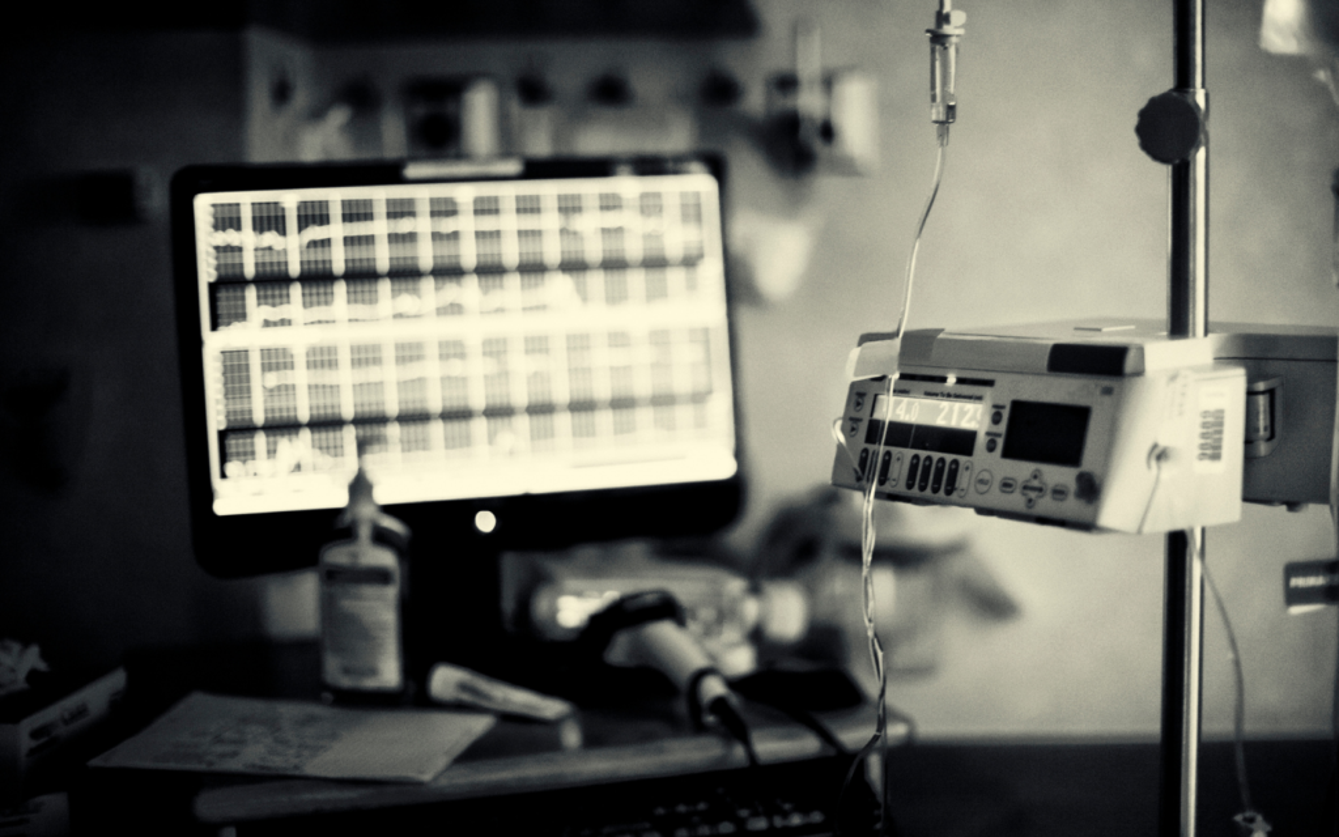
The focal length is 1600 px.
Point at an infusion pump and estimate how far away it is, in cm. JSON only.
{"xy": [1049, 427], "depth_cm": 94.3}
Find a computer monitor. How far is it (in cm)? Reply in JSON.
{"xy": [453, 355], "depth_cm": 128.1}
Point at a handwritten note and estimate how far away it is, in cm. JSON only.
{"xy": [301, 740], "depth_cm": 111.4}
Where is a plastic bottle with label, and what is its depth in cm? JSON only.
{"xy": [365, 604], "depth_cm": 118.2}
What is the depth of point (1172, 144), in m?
0.949
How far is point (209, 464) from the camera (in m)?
1.233
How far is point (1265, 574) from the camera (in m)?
1.651
